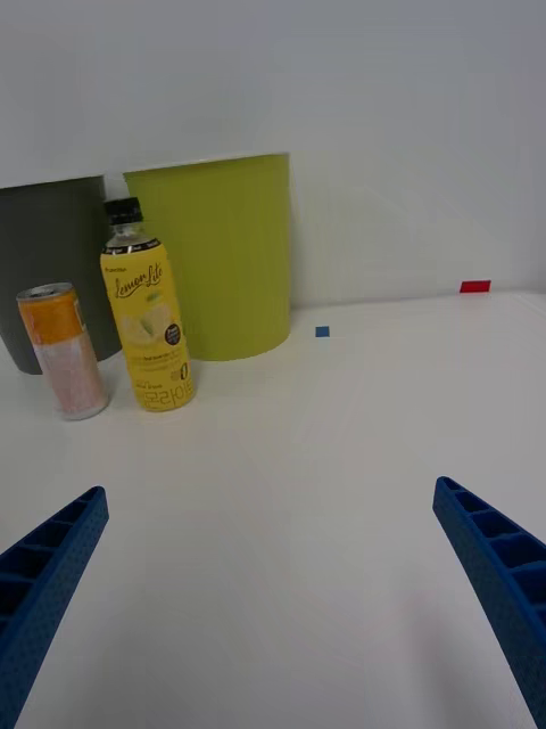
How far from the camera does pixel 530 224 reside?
2.112 ft

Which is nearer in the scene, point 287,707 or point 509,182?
point 287,707

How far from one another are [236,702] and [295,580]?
0.071m

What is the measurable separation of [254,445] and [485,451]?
0.617 feet

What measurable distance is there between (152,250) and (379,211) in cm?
37.6

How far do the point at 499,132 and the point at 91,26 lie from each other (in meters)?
0.542

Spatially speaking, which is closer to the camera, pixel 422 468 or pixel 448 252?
pixel 422 468

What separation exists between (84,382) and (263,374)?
191mm

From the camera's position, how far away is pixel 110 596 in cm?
26.6

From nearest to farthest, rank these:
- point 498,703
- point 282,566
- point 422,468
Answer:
point 498,703, point 282,566, point 422,468

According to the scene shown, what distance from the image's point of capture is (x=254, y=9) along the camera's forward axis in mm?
536

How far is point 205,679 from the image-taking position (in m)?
0.218

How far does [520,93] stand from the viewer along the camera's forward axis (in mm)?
567

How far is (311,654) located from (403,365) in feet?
1.105

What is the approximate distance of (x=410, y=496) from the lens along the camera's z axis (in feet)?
1.034

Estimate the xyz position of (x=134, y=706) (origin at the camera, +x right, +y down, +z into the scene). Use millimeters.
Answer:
(-65, 162, 210)

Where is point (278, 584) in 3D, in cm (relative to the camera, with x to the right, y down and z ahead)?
(0.4, 12.9, 26.1)

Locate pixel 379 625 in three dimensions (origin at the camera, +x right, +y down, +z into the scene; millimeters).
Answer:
(57, 137, 233)

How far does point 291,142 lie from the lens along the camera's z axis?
0.605 m

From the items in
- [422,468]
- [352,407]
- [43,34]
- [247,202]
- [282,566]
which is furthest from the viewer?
[43,34]

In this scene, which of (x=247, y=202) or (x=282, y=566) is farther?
(x=247, y=202)

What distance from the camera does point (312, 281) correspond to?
0.695 meters

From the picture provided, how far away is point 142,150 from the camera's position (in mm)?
617
